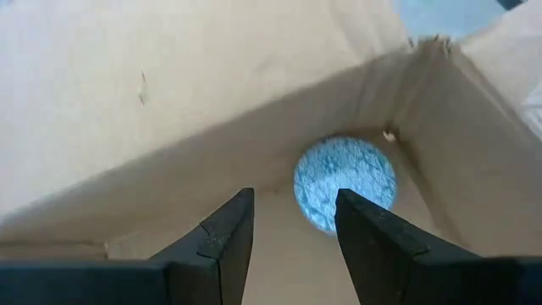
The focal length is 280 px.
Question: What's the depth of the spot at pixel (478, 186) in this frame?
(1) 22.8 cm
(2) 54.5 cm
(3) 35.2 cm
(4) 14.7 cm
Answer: (4)

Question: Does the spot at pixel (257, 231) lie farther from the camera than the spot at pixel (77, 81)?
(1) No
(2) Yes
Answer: (2)

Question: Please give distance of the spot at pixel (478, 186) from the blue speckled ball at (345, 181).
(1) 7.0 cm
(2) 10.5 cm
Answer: (1)

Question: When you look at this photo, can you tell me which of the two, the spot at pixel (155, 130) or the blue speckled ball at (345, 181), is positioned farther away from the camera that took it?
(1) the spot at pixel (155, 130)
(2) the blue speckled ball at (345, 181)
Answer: (2)

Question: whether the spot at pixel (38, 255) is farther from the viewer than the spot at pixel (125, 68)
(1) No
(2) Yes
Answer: (2)

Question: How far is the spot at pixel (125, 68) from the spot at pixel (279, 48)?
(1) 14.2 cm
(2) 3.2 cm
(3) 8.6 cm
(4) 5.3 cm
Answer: (3)

